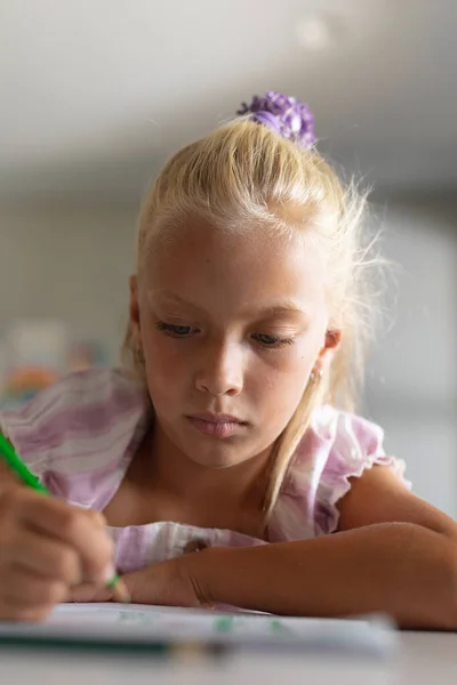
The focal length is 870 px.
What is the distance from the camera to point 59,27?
112cm

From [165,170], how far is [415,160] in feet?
2.94

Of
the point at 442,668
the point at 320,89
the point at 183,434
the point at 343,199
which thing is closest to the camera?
the point at 442,668

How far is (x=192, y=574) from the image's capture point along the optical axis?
568mm

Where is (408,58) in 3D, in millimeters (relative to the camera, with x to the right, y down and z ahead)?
(243, -383, 1168)

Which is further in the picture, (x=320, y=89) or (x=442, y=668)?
(x=320, y=89)

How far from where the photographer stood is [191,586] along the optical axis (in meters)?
0.56

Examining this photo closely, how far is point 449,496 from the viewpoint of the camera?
5.16ft

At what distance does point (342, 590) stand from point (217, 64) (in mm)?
869

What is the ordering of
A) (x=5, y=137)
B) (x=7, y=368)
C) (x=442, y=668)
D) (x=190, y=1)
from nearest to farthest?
1. (x=442, y=668)
2. (x=190, y=1)
3. (x=5, y=137)
4. (x=7, y=368)

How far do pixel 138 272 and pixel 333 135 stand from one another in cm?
81

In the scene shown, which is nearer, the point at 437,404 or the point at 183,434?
the point at 183,434

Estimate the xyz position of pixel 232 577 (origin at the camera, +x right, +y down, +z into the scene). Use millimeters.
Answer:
(3, 152, 559)

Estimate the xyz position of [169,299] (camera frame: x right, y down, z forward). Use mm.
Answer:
(-42, -31, 618)

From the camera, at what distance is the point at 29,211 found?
6.32 ft

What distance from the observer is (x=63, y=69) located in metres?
1.24

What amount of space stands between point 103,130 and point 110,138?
0.04m

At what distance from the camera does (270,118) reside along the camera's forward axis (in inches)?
31.0

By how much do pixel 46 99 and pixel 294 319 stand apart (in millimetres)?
879

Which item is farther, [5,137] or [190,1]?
[5,137]

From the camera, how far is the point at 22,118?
143 cm

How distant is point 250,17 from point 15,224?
3.31 feet

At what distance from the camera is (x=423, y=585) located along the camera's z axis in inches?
20.7
